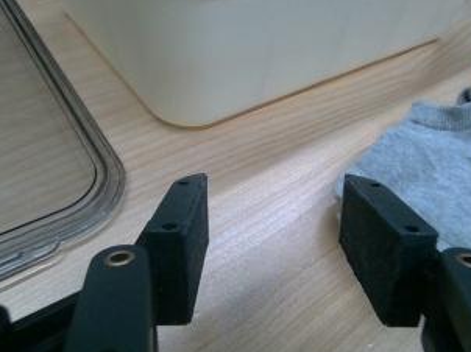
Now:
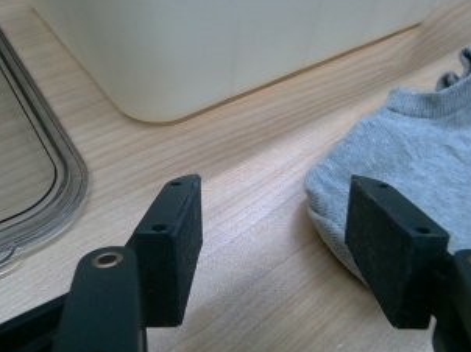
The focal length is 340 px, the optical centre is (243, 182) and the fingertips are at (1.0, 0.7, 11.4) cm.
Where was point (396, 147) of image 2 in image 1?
[421, 157]
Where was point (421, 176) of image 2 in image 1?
[445, 186]
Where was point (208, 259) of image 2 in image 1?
[241, 259]
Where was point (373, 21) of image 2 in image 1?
[394, 35]
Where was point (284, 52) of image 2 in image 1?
[311, 62]
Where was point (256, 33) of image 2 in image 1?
[286, 44]
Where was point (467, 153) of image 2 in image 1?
out of view
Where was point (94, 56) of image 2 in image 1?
[131, 62]
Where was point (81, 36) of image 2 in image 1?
[120, 42]
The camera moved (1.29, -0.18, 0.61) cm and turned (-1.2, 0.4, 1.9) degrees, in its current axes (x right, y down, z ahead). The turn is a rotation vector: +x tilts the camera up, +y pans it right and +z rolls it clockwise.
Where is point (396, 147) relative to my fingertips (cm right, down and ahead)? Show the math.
Same point in image 1: (421, 157)
Lens distortion: small
With the camera's turn undone = (421, 157) rotated by (1.2, -0.4, -1.9) degrees = (417, 144)
Disparity in x = 417 - 396 = 21 px
Pixels from centre = 417 - 243 = 174 px
Depth = (focal length * move right - pixels from centre * move ahead) / disparity = (340 * 1.29 - 174 * 0.61) / 21 = (438.6 - 106.14) / 21 = 332.46 / 21 = 15.8 cm
Right of the camera = (x - centre x) * depth / focal length = (396 - 243) * 15.8 / 340 = 7.1 cm
Down from the camera = (y - centre y) * depth / focal length = (147 - 182) * 15.8 / 340 = -1.6 cm
From the fingertips = (right, down, depth) - fingertips = (7.1, -1.6, 15.8) - (1.0, 0.7, 11.4) = (6.1, -2.3, 4.4) cm
Between the fingers? no
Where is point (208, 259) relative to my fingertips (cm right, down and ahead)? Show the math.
Same point in image 1: (241, 259)
Lens distortion: small
With the camera's turn undone = (241, 259) rotated by (1.2, -0.4, -1.9) degrees = (241, 252)
Disparity in x = 241 - 208 = 33 px
Pixels from centre = 241 - 243 = -2 px
Depth = (focal length * move right - pixels from centre * move ahead) / disparity = (340 * 1.29 - (-2) * 0.61) / 33 = (438.6 - (-1.22)) / 33 = 439.82 / 33 = 13.3 cm
Right of the camera = (x - centre x) * depth / focal length = (208 - 243) * 13.3 / 340 = -1.4 cm
Down from the camera = (y - centre y) * depth / focal length = (259 - 182) * 13.3 / 340 = 3.0 cm
From the fingertips = (right, down, depth) - fingertips = (-1.4, 3.0, 13.3) - (1.0, 0.7, 11.4) = (-2.4, 2.3, 1.9) cm
Between the fingers? no
